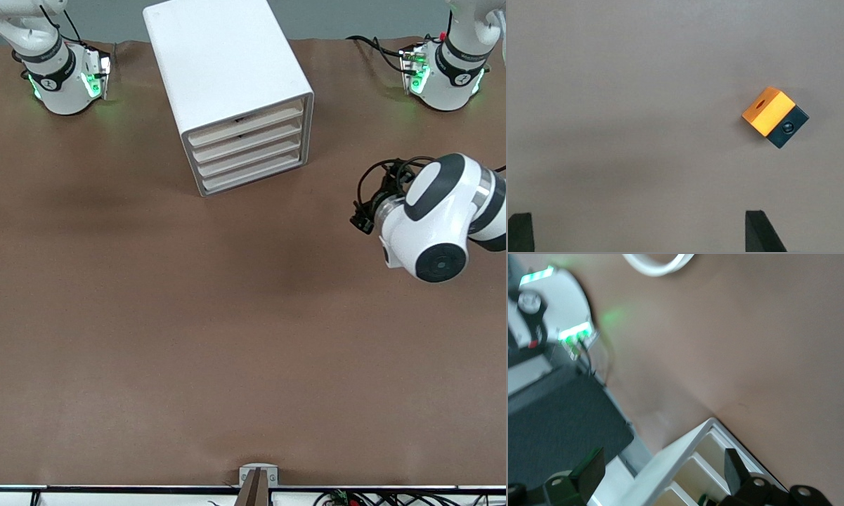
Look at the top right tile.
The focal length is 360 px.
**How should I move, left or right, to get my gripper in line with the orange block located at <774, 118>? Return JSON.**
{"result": "right"}

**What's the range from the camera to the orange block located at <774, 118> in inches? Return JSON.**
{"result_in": 22.4}

